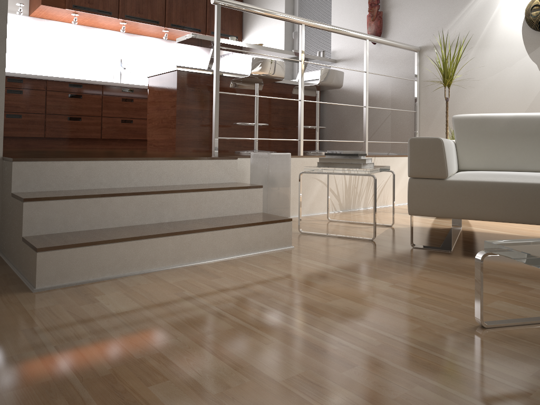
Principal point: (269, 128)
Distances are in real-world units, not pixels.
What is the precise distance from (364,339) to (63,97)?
481 cm

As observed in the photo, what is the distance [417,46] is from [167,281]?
3.55m

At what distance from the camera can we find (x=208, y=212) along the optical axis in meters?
2.36

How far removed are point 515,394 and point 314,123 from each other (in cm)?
437

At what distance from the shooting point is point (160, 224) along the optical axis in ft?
7.05

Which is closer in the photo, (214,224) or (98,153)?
(214,224)

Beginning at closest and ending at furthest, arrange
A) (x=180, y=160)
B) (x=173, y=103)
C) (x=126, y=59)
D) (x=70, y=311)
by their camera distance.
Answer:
(x=70, y=311) → (x=180, y=160) → (x=173, y=103) → (x=126, y=59)

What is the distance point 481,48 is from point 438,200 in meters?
2.27

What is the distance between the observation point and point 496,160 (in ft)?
8.78

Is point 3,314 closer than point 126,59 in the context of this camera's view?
Yes

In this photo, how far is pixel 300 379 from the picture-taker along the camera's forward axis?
41.0 inches

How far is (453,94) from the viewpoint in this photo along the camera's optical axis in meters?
4.17

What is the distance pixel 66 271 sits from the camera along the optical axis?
169cm

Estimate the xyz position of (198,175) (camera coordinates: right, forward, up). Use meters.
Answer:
(-0.41, 2.61, -0.27)

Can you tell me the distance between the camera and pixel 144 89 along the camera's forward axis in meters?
5.82

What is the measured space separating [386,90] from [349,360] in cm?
387

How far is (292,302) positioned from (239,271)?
0.42 meters

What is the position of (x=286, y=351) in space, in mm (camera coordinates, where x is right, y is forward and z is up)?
(41, 1181, -570)

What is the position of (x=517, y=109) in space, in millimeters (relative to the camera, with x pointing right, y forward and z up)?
(2000, 3738, 151)

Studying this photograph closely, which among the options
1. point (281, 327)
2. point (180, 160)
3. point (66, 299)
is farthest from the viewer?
point (180, 160)

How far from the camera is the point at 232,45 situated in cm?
443

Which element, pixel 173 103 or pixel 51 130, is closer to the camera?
pixel 173 103

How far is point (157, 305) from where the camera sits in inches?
59.1
